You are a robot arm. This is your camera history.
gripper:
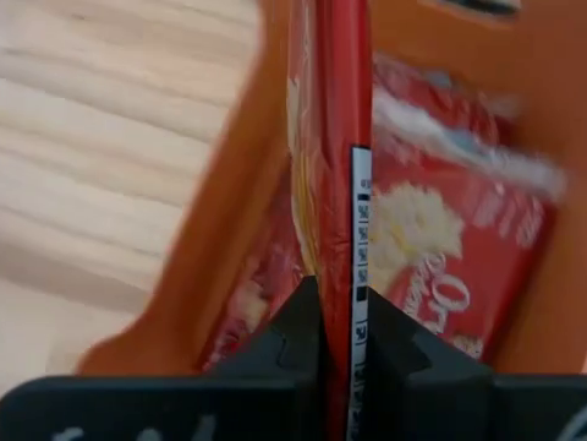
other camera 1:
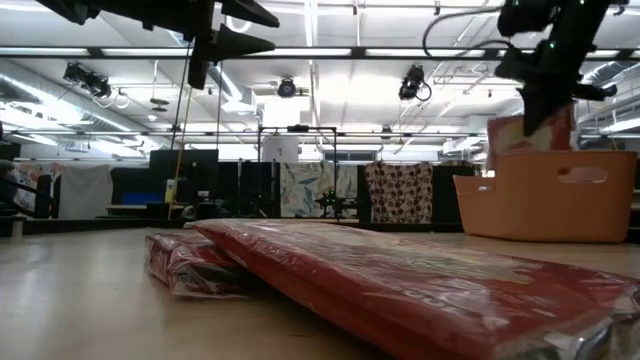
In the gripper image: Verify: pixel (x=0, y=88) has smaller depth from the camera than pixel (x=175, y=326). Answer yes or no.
no
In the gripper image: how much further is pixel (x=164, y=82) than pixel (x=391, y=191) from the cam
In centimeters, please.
10.4
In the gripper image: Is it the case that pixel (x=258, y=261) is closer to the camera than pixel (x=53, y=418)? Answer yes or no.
no
